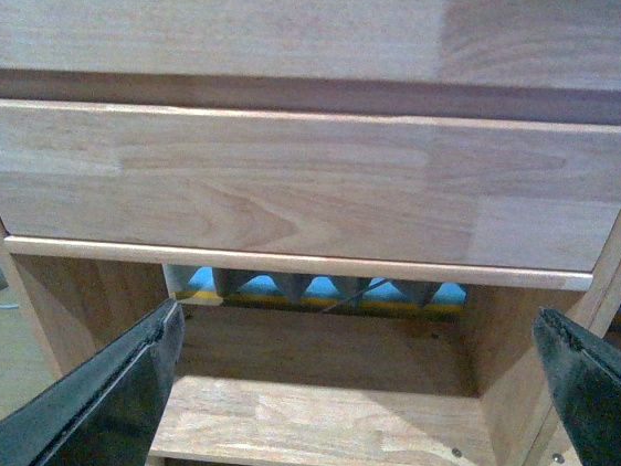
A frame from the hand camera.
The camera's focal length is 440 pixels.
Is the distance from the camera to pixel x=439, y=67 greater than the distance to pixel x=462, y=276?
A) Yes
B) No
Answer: B
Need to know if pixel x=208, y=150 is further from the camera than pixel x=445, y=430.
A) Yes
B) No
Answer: B
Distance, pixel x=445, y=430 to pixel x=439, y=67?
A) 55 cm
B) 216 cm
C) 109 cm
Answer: A
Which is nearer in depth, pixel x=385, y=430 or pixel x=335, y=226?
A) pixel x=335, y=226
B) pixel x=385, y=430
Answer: A
